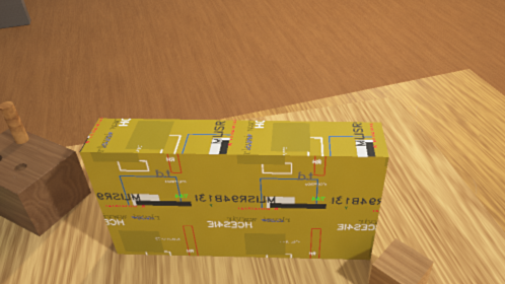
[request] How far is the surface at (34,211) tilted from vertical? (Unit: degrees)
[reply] 0
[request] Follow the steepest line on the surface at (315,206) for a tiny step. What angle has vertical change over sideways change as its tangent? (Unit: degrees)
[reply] 90
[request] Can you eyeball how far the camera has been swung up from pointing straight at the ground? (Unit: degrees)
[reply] 51
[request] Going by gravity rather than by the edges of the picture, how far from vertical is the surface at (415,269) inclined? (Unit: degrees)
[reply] 90
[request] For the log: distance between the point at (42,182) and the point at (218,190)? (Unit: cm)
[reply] 15
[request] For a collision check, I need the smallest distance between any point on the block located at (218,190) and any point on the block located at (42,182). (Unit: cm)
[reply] 5
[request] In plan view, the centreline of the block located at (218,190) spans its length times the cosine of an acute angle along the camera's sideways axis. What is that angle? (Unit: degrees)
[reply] 5
